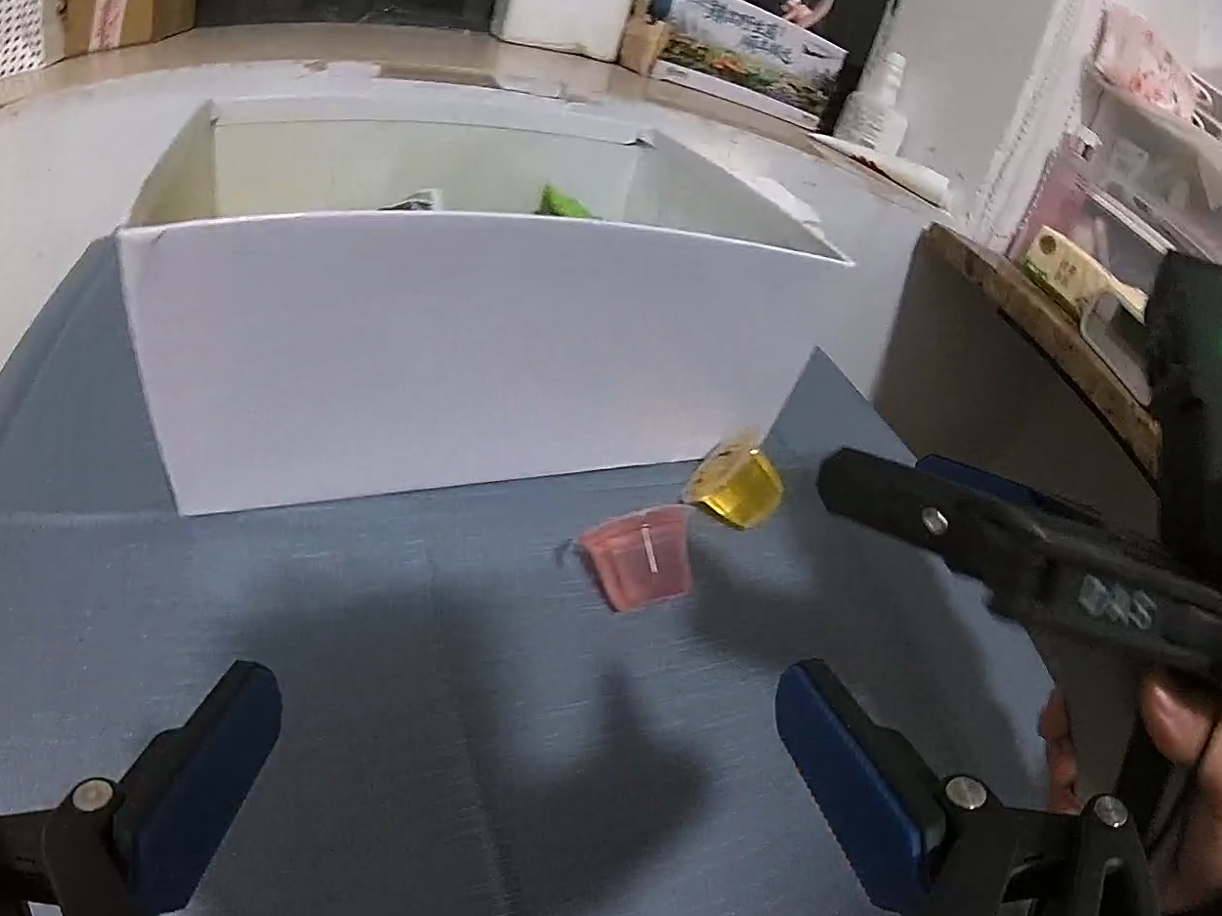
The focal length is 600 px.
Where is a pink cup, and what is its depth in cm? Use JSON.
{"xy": [640, 562], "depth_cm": 21.3}
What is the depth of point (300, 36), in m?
0.467
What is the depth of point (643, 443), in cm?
27.2
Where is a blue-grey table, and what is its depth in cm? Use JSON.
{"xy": [370, 792], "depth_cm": 15.9}
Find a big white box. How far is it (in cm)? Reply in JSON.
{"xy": [448, 362], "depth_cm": 20.0}
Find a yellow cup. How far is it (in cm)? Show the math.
Location: (738, 486)
Edge pixels: (707, 455), (768, 516)
Apparent size = sqrt((768 - 707)^2 + (516 - 455)^2) = 86 px
Physical size ≈ 4.0 cm
Depth = focal length * physical size / apparent size = 600 * 4.0 / 86 = 27.9 cm
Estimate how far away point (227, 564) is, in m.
0.199
